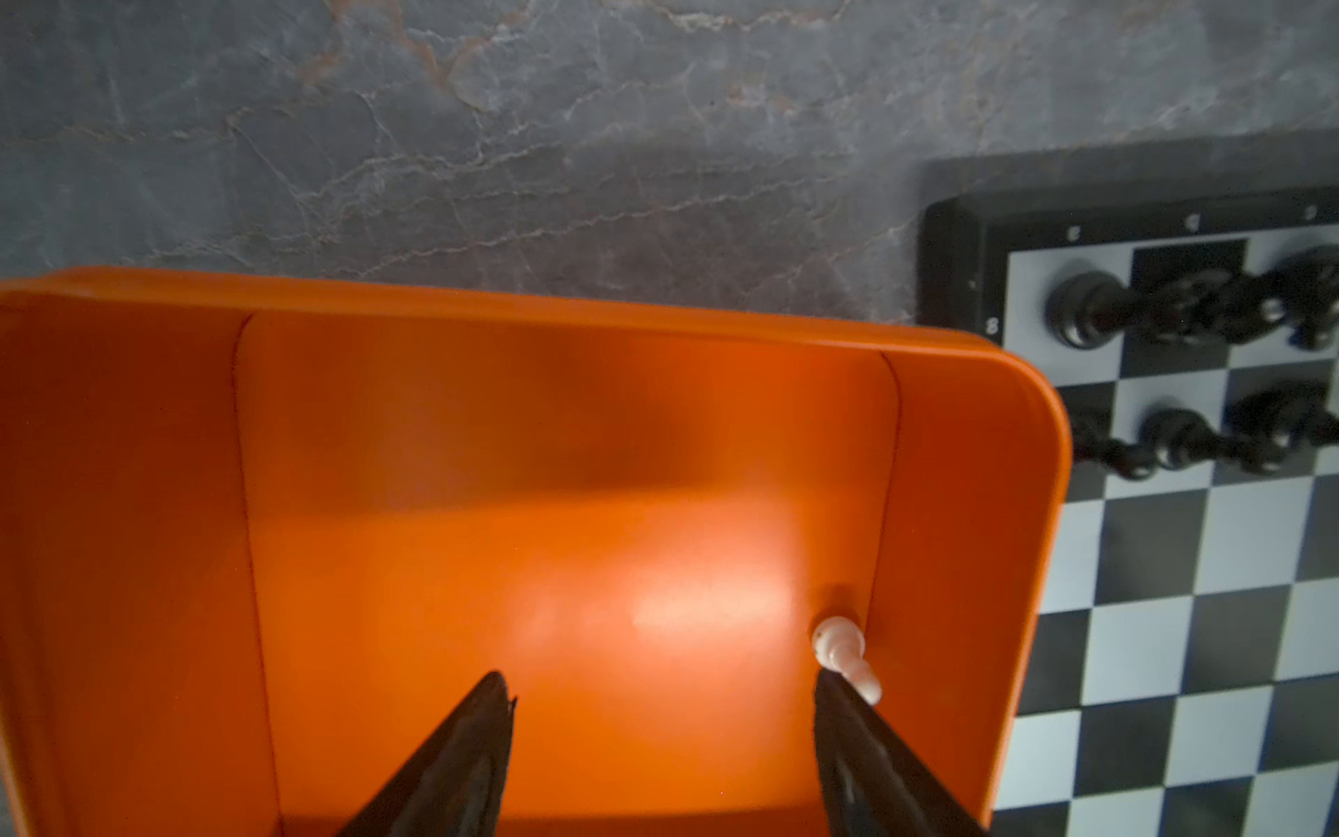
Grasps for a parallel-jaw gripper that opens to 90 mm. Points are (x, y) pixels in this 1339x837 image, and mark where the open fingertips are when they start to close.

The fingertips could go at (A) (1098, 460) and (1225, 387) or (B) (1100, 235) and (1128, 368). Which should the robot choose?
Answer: B

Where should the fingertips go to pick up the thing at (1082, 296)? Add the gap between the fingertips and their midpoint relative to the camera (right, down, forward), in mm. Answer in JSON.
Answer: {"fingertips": [[1025, 349], [1160, 271]], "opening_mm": 36, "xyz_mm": [105, -26, 115]}

